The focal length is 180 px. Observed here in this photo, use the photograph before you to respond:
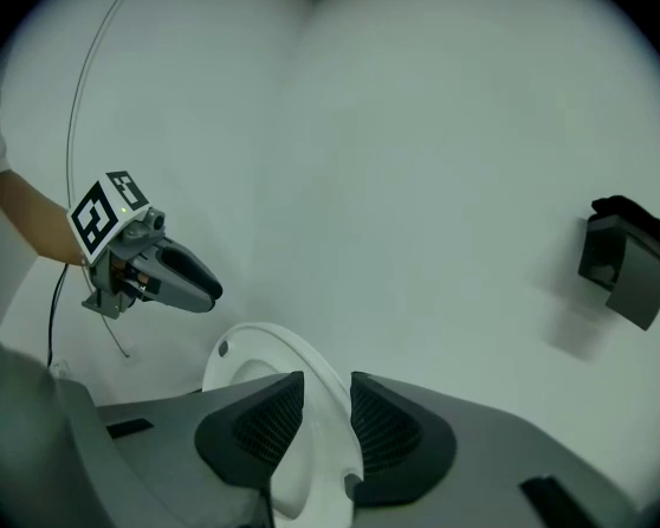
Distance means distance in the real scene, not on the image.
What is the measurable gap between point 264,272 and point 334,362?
0.454 metres

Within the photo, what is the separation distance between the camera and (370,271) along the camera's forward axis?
1.430ft

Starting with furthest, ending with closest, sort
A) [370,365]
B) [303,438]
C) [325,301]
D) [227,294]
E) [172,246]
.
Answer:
[227,294] > [325,301] > [370,365] > [172,246] > [303,438]

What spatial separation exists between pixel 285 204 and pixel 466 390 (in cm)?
76.0

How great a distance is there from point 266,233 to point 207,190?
295 millimetres

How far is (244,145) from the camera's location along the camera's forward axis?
25.81 inches

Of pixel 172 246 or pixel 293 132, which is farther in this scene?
pixel 293 132

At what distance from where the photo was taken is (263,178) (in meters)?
0.727

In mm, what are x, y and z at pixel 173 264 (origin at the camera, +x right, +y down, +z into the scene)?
(-210, -4, 195)

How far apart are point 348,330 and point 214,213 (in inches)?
26.46

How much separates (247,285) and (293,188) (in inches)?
20.29

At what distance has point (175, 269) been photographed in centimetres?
19.9

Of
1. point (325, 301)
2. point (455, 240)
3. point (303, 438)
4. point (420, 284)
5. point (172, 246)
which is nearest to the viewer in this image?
point (303, 438)

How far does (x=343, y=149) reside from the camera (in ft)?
1.560

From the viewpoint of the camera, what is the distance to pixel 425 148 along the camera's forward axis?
34.5cm

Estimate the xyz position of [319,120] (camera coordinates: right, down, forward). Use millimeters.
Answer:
(-32, -488, 527)

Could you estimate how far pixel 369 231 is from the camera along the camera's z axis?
0.436m

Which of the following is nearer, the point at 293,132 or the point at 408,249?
the point at 408,249

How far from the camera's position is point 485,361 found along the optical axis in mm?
266

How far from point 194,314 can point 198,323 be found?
0.053 meters

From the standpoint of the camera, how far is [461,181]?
0.305 meters

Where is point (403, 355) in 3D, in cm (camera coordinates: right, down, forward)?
(17.8, 21.6, 37.6)

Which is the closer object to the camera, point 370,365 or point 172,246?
point 172,246
